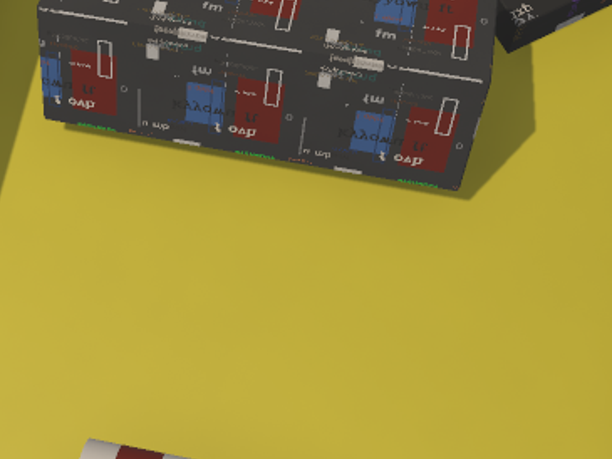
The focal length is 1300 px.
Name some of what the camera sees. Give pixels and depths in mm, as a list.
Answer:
- box [267, 52]: 579 mm

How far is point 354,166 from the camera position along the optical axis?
0.63 m

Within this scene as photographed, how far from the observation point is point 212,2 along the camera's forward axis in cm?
59.1

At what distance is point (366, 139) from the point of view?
0.61 meters

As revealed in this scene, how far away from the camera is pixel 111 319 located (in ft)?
2.03

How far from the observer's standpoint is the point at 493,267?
2.095 feet

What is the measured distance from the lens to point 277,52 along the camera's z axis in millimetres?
578

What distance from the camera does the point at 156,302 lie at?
2.043ft
